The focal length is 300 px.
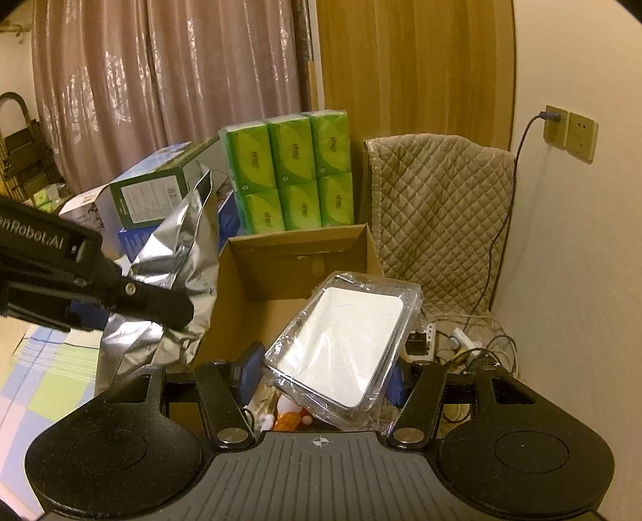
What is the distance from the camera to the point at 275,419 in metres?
0.284

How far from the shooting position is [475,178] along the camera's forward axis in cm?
65.2

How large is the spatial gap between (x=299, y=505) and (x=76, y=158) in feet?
7.256

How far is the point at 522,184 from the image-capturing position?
626 millimetres

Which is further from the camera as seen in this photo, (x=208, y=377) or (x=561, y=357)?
(x=561, y=357)

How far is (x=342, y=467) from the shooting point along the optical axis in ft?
0.160

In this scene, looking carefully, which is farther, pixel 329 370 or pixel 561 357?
pixel 561 357

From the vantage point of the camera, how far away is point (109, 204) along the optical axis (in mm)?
630

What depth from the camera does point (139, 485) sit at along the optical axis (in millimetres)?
36

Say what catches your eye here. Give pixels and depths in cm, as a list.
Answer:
- quilted cover (437, 208): 69.8 cm
- power strip (461, 336): 72.8 cm

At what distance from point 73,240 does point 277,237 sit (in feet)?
1.194

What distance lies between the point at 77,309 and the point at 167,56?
5.317 ft

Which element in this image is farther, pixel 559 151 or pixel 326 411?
pixel 559 151

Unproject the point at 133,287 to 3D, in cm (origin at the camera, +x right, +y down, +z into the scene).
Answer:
(-7.5, 0.4, 10.4)

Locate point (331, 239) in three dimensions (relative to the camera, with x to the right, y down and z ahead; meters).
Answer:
(0.017, -0.056, 0.434)

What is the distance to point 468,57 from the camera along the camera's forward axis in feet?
1.672

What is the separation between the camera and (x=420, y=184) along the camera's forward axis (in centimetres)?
66.5

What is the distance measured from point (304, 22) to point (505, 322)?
149.8 centimetres
